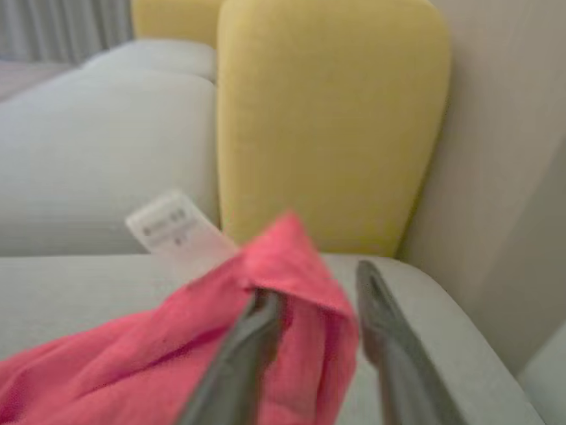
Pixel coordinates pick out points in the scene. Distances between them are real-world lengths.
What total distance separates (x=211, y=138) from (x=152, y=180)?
300 mm

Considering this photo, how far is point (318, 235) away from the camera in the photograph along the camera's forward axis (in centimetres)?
49.2

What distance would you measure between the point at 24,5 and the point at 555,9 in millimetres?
3895

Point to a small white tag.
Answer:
[174,230]

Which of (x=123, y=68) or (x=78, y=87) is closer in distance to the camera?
(x=78, y=87)

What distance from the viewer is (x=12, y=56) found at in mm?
3109

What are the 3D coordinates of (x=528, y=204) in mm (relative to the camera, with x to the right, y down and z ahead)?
(272, -10, 327)

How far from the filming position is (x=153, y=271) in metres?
0.36

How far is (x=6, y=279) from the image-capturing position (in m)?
0.33

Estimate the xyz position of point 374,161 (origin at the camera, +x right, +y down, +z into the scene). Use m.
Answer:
(0.126, -0.070, 0.440)

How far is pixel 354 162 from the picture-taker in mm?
435

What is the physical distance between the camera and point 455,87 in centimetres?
44.0

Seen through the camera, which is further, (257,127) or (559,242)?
(257,127)

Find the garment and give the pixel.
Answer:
[129, 364]

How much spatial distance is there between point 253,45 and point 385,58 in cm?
15.1

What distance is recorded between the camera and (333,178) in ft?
1.46

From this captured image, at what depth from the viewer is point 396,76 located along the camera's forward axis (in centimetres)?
39.1

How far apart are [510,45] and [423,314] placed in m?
0.32

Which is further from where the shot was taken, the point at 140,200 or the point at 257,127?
the point at 140,200
